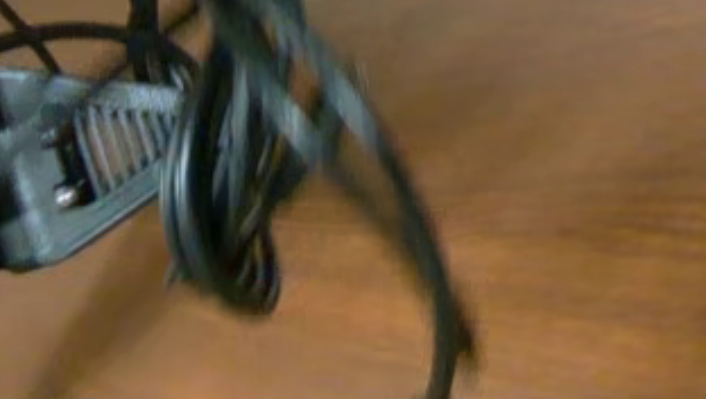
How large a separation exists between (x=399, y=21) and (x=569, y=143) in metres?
0.345

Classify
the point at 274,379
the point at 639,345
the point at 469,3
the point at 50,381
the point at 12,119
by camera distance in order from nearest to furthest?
the point at 12,119 → the point at 639,345 → the point at 274,379 → the point at 469,3 → the point at 50,381

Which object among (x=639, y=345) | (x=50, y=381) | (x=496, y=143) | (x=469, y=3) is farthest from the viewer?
(x=50, y=381)

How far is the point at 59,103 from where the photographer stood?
0.864 feet

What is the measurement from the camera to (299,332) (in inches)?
24.40

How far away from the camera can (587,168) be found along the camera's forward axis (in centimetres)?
47.5

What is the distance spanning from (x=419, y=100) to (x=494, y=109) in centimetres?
10.6

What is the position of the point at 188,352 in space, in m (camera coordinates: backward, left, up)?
(-0.737, 0.151, -0.144)

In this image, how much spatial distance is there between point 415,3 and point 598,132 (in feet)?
1.186

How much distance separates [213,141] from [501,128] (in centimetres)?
40.0

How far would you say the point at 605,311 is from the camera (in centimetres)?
40.6

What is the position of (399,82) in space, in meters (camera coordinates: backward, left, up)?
(-0.721, -0.047, 0.114)

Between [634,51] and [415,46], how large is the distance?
27.7 cm

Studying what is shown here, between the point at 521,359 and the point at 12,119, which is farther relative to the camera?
the point at 521,359

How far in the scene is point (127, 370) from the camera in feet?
2.652

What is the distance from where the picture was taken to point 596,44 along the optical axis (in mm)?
533

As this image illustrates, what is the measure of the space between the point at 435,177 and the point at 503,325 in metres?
0.167

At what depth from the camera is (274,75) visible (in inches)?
7.08

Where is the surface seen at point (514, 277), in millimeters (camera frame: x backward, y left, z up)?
(-473, -106, -51)

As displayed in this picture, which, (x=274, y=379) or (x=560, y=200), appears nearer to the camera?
(x=560, y=200)

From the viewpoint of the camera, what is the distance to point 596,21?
0.548 m

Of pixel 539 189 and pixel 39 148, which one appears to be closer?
pixel 39 148

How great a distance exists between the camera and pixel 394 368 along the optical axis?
51.3 centimetres
